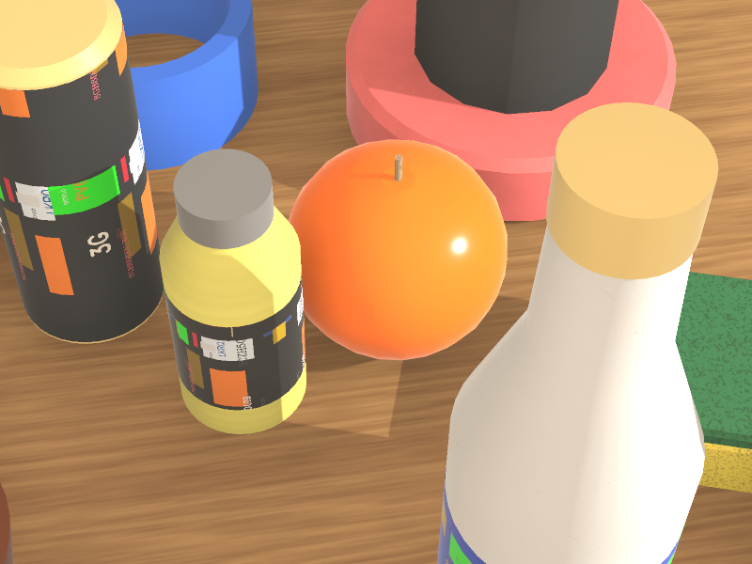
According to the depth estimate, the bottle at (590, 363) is 11.3 inches from the camera.
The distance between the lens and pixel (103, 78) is 17.0 inches.
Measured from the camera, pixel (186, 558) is 18.4 inches away.
